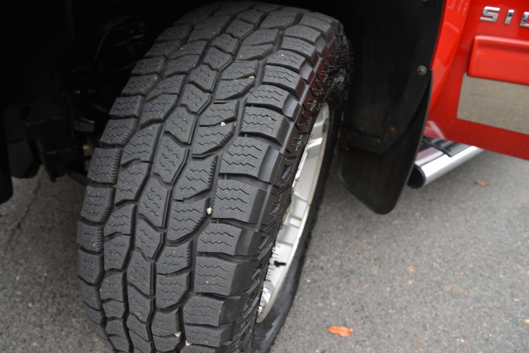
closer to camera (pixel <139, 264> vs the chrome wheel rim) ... pixel <139, 264>
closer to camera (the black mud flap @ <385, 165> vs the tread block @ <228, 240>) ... tread block
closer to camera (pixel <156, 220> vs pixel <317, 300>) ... pixel <156, 220>
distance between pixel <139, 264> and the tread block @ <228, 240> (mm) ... 121
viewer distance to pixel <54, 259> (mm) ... 1116
